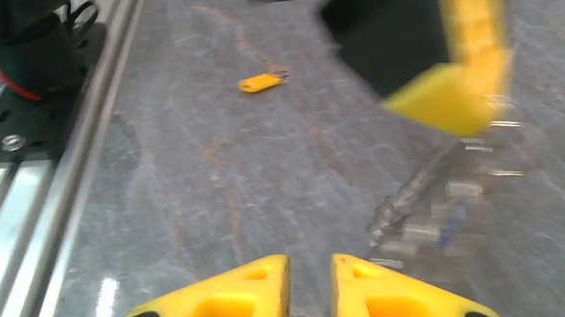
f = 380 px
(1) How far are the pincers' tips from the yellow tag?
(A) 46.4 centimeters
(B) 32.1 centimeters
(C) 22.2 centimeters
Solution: B
